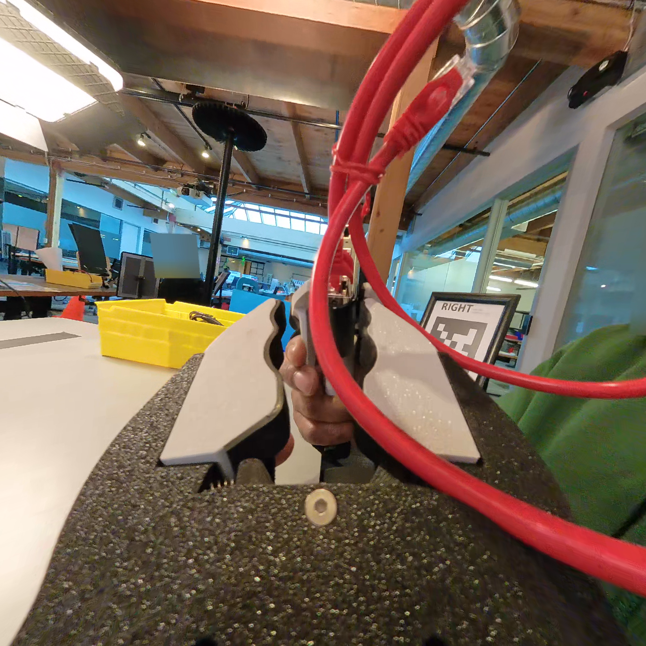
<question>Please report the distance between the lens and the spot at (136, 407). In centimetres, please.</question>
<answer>36.4cm</answer>
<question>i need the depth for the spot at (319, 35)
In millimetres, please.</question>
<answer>1890mm</answer>
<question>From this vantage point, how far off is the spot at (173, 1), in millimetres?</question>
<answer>1880mm</answer>
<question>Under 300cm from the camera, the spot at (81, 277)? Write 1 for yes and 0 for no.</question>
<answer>1</answer>
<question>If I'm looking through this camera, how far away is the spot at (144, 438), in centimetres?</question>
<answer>6.5cm</answer>
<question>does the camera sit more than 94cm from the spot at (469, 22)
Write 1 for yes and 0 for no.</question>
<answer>1</answer>
